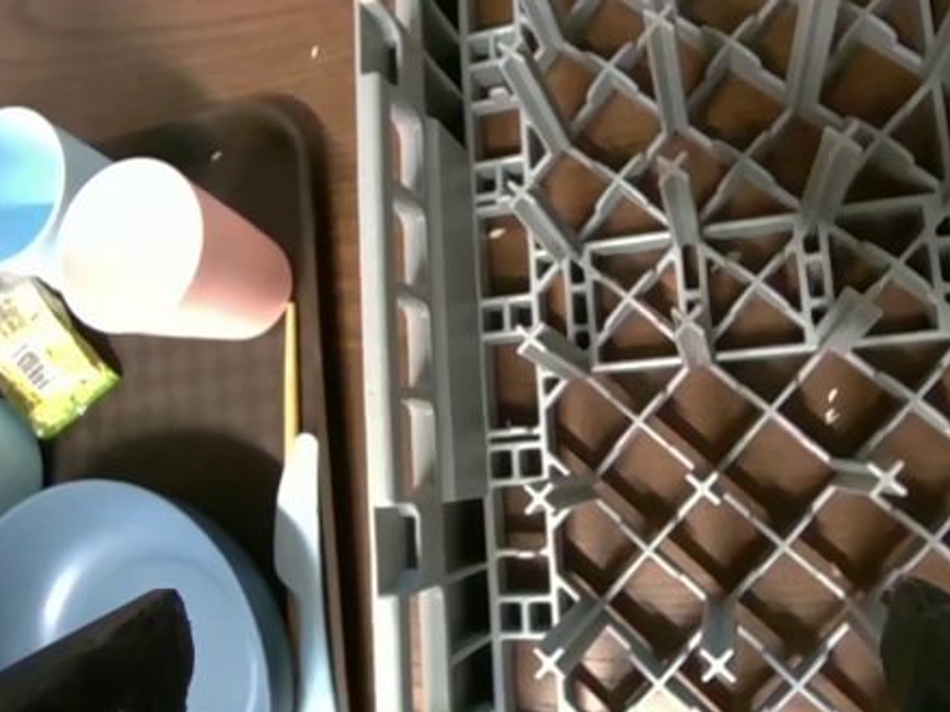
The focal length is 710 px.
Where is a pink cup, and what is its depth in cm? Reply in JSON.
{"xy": [174, 271], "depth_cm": 30.5}
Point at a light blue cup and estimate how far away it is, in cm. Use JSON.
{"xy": [20, 165], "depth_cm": 34.3}
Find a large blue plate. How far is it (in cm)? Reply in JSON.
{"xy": [91, 544], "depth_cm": 37.1}
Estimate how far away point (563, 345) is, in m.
0.304
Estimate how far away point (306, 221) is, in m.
0.368
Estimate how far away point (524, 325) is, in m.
0.327
